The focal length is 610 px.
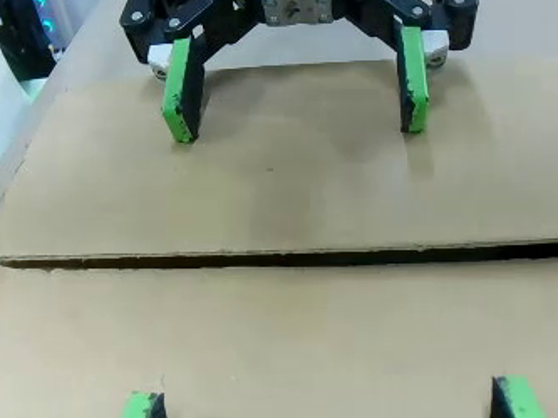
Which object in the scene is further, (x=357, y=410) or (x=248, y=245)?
(x=248, y=245)

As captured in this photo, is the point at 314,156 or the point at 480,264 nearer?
the point at 480,264

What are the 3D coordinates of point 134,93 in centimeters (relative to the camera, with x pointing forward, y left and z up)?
(27.7, 6.8, 5.4)

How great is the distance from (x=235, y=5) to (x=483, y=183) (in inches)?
5.14

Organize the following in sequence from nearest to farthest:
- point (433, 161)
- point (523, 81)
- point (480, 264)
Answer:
1. point (480, 264)
2. point (433, 161)
3. point (523, 81)

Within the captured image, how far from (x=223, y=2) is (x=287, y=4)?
0.027 m

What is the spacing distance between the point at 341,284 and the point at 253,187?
51 millimetres

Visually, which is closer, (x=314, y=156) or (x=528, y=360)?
(x=528, y=360)

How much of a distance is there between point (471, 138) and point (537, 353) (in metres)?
0.098

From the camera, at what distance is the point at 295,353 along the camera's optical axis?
0.162m

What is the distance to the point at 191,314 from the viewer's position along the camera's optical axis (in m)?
0.190

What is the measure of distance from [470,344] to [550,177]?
0.263ft

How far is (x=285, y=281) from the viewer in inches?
7.76

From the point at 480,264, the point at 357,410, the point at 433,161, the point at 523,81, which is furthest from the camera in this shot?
the point at 523,81

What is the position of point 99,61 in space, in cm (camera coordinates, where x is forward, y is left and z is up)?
(52.3, 16.3, 13.4)

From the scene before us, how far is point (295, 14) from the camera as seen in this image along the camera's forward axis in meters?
0.258

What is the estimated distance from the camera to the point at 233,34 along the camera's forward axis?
0.886 feet

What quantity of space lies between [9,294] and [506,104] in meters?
0.210

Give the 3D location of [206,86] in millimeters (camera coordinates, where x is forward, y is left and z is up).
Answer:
(272, 33, 56)

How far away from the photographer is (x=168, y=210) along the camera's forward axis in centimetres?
21.6

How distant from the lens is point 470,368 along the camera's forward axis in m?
0.152

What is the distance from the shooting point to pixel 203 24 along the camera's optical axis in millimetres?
248

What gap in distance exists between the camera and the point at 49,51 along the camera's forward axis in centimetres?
205.4
